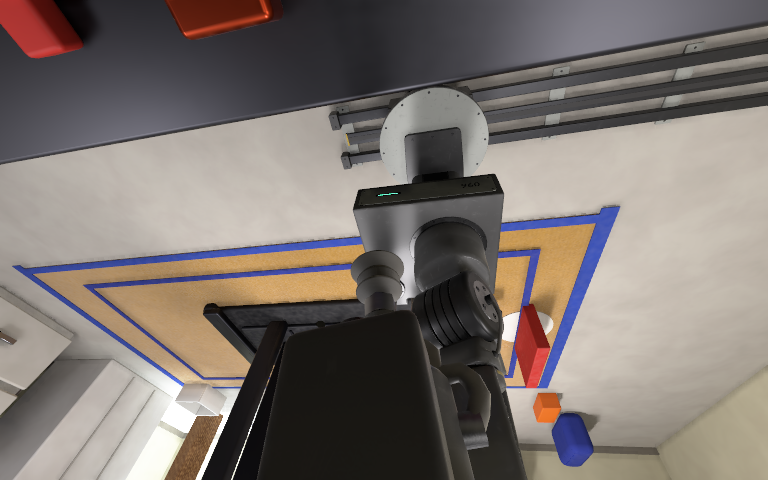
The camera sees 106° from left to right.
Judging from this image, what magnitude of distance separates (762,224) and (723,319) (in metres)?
0.93

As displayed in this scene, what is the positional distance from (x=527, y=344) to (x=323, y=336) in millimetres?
2400

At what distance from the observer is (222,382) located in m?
3.51

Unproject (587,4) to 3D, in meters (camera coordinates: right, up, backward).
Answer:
(0.234, 0.271, -0.333)

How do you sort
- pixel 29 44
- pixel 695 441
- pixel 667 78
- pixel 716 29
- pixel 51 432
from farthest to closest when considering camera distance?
pixel 695 441, pixel 51 432, pixel 667 78, pixel 29 44, pixel 716 29

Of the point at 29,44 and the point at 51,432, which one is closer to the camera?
the point at 29,44

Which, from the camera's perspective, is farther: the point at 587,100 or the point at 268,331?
the point at 268,331

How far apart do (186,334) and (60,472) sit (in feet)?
5.80

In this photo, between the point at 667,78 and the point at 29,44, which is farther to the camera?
the point at 667,78

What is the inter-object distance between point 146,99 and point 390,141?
2.774 ft

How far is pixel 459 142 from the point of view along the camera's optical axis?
3.723 ft

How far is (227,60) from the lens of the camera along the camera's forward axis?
0.40 meters

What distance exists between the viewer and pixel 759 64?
3.667ft

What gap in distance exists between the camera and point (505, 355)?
2617 millimetres

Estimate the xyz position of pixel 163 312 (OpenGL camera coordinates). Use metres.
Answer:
(-1.968, -0.647, -2.583)

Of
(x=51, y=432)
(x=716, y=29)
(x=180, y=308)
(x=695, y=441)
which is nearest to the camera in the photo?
(x=716, y=29)

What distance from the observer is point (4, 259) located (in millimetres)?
2271

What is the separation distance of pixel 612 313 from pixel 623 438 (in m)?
2.91

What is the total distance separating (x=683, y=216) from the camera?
1.57 meters

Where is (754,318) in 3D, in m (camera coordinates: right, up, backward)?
(2.636, -0.559, -2.058)

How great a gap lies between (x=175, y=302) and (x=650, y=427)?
530.9cm

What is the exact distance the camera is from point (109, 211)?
6.109 feet

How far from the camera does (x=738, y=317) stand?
6.773 ft
